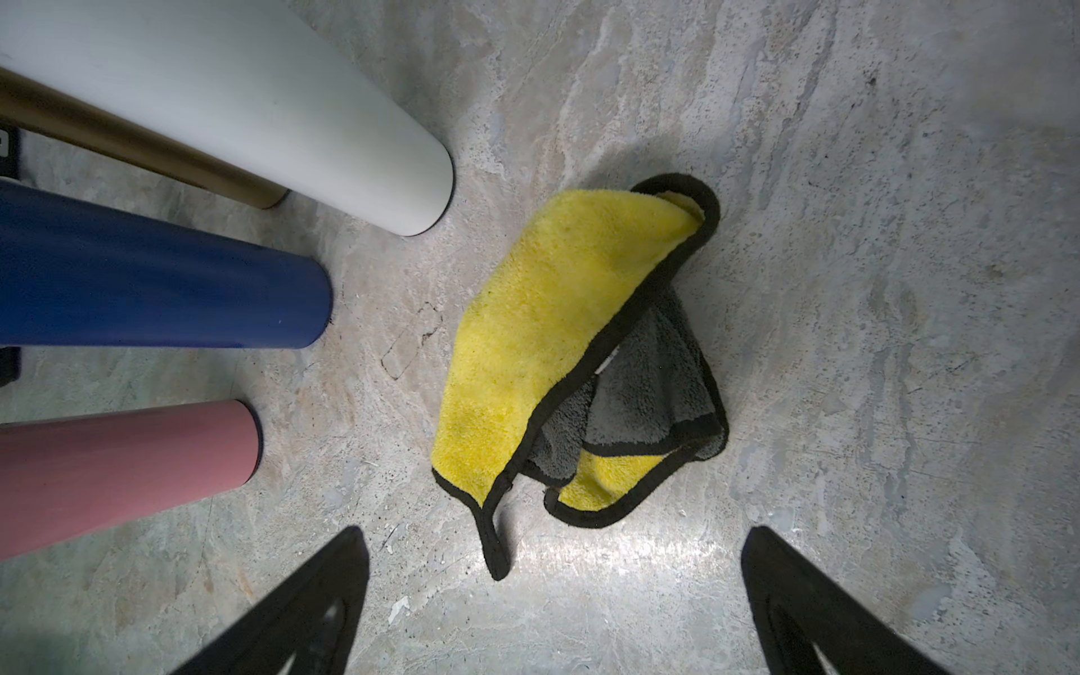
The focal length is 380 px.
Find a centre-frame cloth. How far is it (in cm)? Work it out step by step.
Position in the image: (527, 327)
Opposite edges: (569, 190), (583, 526)
Size in the image = √((583 − 569)² + (526 − 190)²) = 336 px
Physical size ≈ 14.9 cm
Depth = focal length × physical size / size in the image = 380 × 14.9 / 336 = 16.9 cm
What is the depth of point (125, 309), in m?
0.179
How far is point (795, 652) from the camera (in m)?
0.076
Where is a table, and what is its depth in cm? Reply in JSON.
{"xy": [876, 233], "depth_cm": 17.7}
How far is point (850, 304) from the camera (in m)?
0.179
